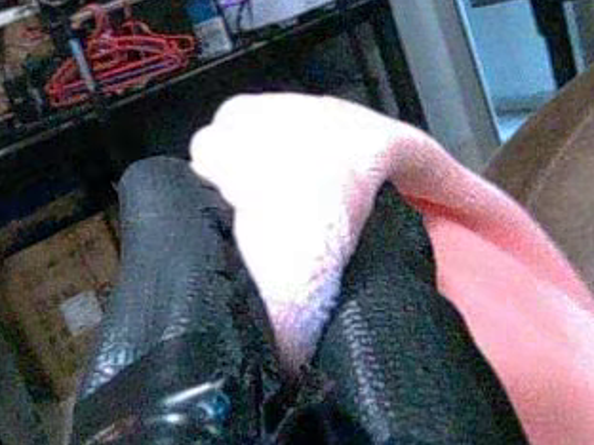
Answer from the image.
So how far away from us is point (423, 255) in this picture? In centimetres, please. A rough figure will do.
Around 8 centimeters

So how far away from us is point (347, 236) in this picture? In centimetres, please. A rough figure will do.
Around 7 centimeters

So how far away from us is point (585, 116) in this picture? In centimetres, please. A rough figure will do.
Around 62 centimeters

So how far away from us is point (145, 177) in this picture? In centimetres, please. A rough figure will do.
Around 9 centimeters

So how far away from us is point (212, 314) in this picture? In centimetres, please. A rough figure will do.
Around 6 centimeters

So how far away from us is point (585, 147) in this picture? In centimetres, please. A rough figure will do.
Around 61 centimeters

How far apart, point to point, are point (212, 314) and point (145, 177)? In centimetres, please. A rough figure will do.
Around 3 centimeters

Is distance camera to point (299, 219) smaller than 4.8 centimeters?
No

